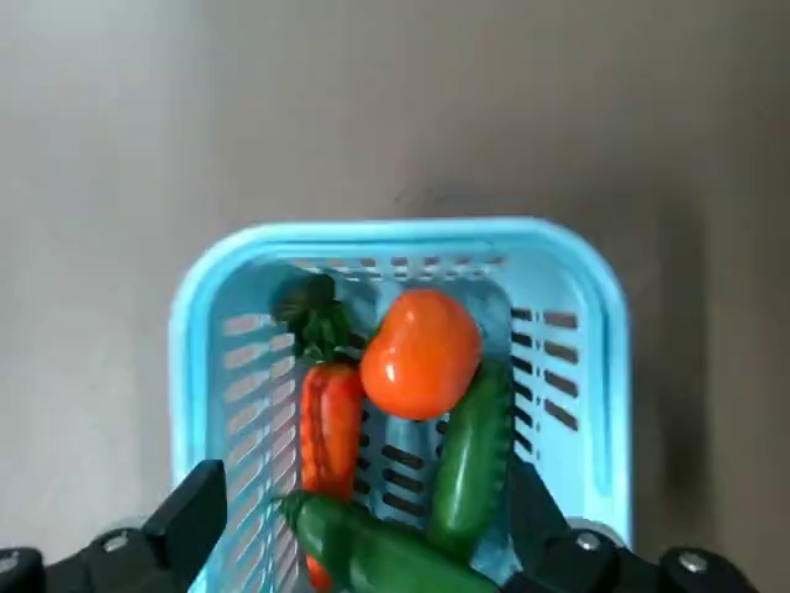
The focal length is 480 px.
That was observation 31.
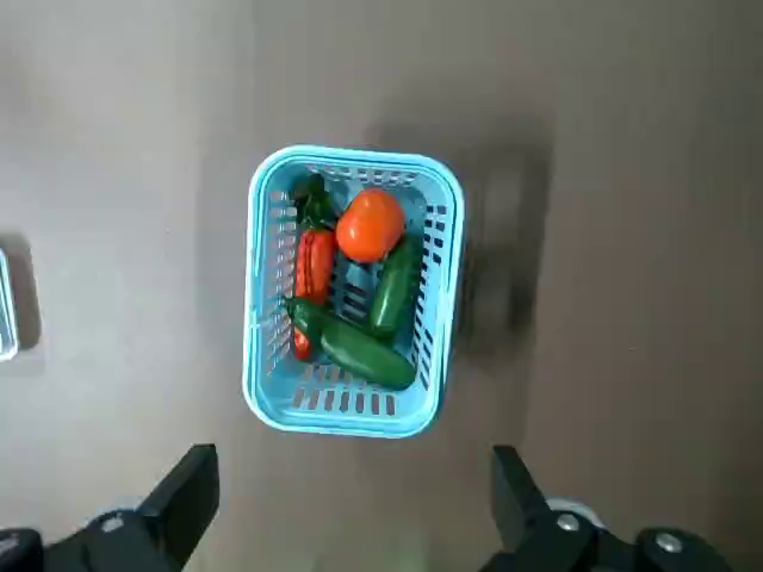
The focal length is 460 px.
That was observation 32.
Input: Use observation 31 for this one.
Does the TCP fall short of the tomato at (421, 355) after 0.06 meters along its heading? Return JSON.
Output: {"answer": true}
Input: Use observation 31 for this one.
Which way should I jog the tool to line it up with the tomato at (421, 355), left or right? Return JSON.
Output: {"answer": "right"}
